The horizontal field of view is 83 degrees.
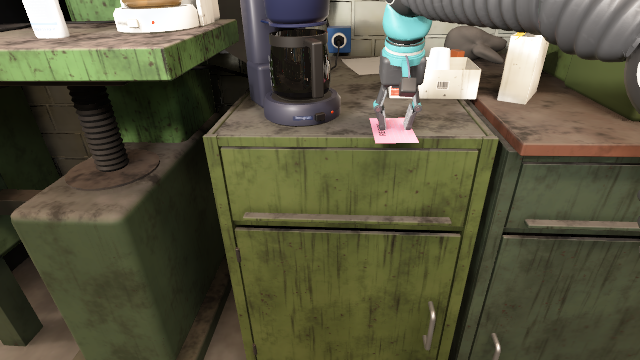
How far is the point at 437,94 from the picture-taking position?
0.859m

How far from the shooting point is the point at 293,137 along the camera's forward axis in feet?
2.248

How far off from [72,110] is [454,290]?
1.657 m

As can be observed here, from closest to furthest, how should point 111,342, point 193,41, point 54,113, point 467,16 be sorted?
point 467,16 < point 193,41 < point 111,342 < point 54,113

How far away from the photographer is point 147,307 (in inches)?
36.45

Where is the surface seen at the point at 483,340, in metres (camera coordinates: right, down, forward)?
(0.409, 0.401, 0.912)

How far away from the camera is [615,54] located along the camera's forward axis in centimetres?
27.1

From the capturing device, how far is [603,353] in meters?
0.900

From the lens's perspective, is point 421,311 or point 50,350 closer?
point 421,311

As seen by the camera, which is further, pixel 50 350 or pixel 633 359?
pixel 50 350

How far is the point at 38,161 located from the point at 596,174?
6.503 ft

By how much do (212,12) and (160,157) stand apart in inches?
17.00

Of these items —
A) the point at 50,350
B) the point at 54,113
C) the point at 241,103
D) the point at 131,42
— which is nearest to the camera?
the point at 131,42

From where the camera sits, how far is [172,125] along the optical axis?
110.7 cm

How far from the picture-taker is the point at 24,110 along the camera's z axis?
5.026 ft

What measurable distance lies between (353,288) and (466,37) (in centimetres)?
85.7

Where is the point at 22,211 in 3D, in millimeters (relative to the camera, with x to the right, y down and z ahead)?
(-668, 71, 819)

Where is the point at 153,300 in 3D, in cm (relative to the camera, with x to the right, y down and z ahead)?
(-42.6, 30.8, 93.4)

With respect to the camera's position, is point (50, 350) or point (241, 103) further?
point (50, 350)

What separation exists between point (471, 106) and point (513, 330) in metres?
0.554

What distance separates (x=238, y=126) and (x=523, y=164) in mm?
551

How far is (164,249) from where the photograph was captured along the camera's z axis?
0.982 meters

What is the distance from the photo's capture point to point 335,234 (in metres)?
0.787
